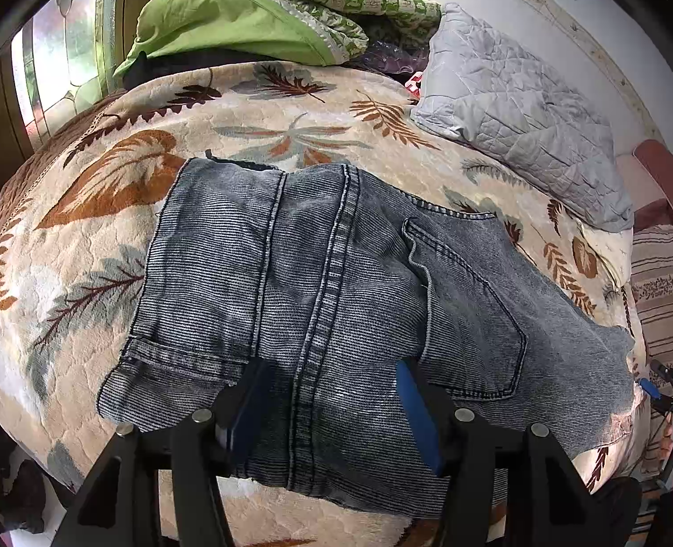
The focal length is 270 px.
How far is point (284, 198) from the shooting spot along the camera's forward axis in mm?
140

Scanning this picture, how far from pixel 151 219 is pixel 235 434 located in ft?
0.557

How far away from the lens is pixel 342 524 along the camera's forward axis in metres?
0.104

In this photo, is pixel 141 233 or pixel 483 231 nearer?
pixel 141 233

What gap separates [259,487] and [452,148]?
0.490 metres

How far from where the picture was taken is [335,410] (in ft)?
0.336

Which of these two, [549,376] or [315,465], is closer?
[315,465]

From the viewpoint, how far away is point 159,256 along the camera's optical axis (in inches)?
4.37

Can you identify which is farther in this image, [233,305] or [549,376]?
[549,376]

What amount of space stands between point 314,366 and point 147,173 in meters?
0.213

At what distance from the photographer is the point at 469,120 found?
0.379 metres

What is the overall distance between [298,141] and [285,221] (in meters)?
0.181

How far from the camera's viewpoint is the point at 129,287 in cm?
13.4

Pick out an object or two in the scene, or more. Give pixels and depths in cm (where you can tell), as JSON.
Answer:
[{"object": "window", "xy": [60, 62]}, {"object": "grey quilted pillow", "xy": [518, 111], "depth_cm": 34.9}, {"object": "leaf-patterned blanket", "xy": [109, 200], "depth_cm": 15.5}]

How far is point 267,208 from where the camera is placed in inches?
5.24

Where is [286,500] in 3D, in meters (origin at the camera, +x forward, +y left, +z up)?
(0.104, 0.026, -0.117)

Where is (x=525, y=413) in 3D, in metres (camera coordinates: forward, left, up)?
(0.135, -0.131, -0.093)

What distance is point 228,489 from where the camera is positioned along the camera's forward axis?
3.89 inches
